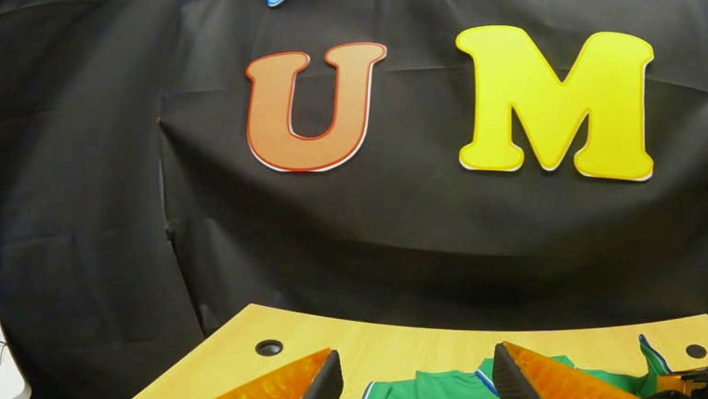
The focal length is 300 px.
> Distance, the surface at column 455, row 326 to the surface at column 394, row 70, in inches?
It comes to 20.8 inches.
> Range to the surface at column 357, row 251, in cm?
I'd estimate 51.5 centimetres.
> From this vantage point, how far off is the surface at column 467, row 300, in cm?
It's about 46.4 centimetres away.
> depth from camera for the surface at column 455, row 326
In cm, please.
Approximately 48.2 centimetres.
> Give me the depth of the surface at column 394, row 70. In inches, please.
17.5 inches or so.
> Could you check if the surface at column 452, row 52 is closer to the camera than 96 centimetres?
Yes.
